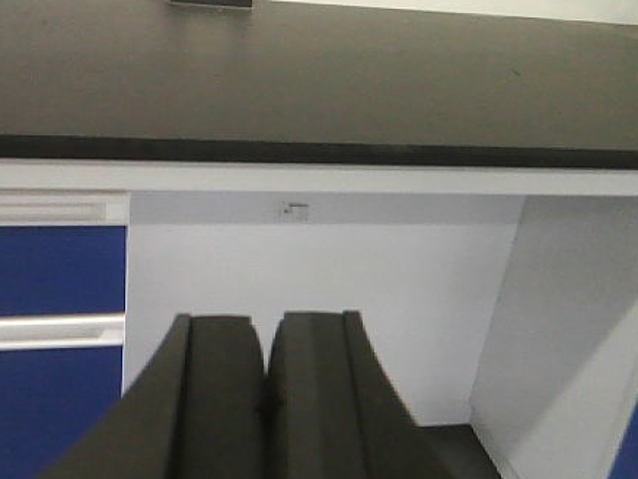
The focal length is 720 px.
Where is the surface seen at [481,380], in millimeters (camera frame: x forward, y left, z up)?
(1420, -304, -265)

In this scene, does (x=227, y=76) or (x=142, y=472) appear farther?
(x=227, y=76)

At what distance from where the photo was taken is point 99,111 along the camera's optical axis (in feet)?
2.279

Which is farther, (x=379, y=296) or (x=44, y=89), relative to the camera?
(x=379, y=296)

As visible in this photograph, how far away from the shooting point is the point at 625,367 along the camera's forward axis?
1.040m

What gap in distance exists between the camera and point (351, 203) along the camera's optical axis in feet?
3.864

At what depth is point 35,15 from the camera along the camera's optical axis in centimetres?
99.3

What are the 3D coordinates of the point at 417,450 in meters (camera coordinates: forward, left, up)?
(0.087, -0.011, -0.024)

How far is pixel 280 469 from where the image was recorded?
8.4 centimetres

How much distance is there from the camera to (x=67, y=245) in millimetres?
711

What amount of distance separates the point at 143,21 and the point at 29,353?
1.762 feet

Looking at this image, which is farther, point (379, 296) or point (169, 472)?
point (379, 296)

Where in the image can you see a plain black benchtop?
(329, 67)

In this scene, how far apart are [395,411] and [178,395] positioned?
2.8 cm

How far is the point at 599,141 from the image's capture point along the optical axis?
2.673ft

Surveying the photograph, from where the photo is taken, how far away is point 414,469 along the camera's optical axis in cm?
8.3

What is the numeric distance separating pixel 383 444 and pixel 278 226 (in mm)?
1077

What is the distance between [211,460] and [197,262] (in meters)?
1.085
